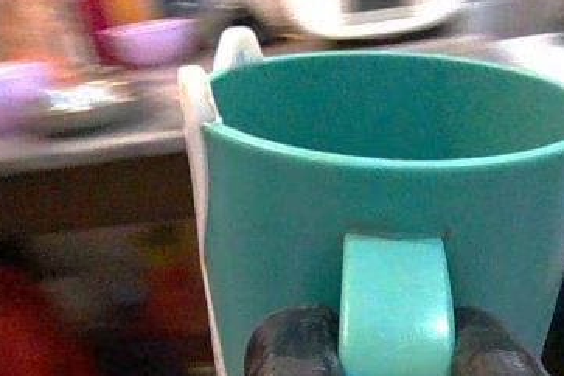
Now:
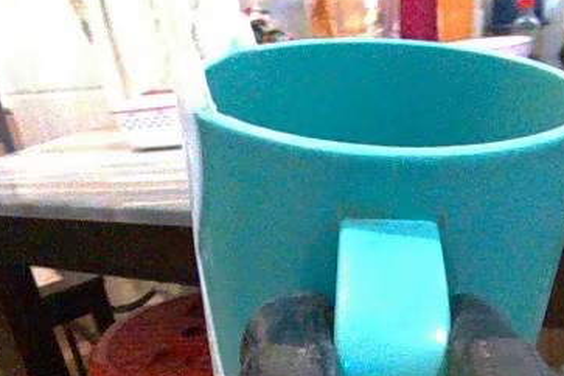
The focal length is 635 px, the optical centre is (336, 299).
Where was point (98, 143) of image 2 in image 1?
out of view
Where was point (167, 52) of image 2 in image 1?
out of view
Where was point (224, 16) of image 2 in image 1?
out of view
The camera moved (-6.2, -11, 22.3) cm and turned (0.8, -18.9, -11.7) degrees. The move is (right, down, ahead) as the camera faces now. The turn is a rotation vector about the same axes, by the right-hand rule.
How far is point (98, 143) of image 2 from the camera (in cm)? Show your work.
In image 1: out of view, so can't triangulate
Depth by eye ≈ 88.9 cm
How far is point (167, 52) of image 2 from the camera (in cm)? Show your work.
In image 1: out of view, so can't triangulate
Depth by eye ≈ 125.3 cm
